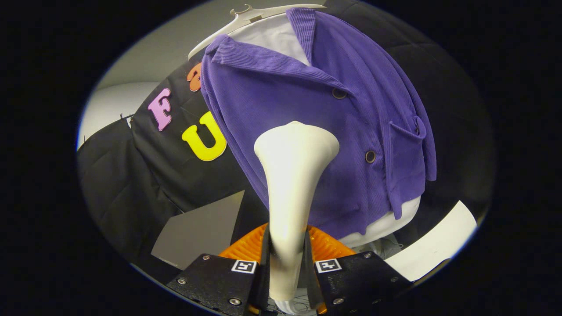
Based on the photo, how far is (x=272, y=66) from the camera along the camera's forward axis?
15.6 centimetres

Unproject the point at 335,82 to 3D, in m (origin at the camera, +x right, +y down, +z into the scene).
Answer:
(0.069, -0.128, 0.158)

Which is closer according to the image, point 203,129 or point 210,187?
point 203,129

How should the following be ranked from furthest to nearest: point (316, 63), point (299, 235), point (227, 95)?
point (227, 95) → point (316, 63) → point (299, 235)

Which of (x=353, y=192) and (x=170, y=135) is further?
(x=170, y=135)

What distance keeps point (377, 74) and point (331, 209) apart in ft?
0.97

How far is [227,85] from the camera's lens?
18.7 centimetres

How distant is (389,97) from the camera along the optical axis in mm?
161

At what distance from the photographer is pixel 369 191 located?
223 millimetres

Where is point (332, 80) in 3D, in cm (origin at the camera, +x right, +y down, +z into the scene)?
(6.3, -13.1, 15.7)

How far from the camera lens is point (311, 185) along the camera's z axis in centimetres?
12.7

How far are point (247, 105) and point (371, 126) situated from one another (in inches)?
7.63

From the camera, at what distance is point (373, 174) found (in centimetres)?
21.2

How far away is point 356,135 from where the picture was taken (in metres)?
0.19

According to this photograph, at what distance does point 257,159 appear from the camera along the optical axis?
232 millimetres

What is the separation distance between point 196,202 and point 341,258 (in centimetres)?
107.4

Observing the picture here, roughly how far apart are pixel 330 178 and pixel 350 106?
138mm

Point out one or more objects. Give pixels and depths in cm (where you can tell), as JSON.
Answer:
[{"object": "black booth cloth", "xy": [145, 175]}, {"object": "purple corduroy jacket", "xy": [307, 109], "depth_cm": 19.5}, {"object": "grey panel", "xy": [202, 228], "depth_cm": 31.2}, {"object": "white shirt", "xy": [274, 37]}, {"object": "white hanger", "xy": [246, 16]}, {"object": "cream garment steamer", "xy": [292, 175], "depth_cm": 12.2}]
